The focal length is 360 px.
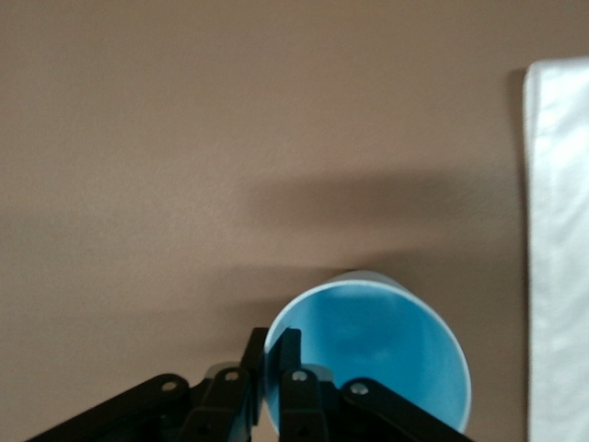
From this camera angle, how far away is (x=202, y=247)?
0.698 ft

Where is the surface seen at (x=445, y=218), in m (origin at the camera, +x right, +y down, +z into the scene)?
(0.087, -0.004, 0.207)

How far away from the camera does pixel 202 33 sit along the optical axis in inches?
8.12

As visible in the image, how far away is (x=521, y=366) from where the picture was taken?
211 mm

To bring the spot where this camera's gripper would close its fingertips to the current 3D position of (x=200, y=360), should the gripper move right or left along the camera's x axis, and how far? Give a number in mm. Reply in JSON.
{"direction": "left", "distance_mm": 49}

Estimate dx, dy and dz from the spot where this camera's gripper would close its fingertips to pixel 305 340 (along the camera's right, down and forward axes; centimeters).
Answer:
(1.5, 0.3, 3.8)

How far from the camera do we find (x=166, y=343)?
0.22m

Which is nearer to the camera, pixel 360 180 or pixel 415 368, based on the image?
pixel 415 368

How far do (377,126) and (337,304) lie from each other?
107mm

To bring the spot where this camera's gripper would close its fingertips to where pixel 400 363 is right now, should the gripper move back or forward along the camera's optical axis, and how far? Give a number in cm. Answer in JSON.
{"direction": "forward", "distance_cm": 2.5}

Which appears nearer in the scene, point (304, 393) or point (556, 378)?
point (304, 393)

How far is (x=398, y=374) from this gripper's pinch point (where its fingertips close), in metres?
0.07

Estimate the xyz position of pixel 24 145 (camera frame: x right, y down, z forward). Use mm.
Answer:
(-164, -48, 213)

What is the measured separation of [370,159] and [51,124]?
7.51 inches

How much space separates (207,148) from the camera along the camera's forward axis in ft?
0.69

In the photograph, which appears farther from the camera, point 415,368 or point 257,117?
point 257,117

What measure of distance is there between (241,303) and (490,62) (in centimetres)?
20.1

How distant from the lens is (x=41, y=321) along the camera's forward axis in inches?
8.59

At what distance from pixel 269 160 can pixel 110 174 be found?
0.313 ft

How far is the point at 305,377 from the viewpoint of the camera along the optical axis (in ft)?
0.39

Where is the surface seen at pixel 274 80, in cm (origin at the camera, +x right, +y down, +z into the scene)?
(-1.3, -8.4, 20.6)

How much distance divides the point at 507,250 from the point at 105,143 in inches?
9.68

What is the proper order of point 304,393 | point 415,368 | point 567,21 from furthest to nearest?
point 567,21 → point 415,368 → point 304,393

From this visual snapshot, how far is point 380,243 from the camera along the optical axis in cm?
20.9

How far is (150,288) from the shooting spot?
21.5cm

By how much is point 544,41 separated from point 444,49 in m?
0.06

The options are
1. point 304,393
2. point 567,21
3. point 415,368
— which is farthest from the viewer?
point 567,21
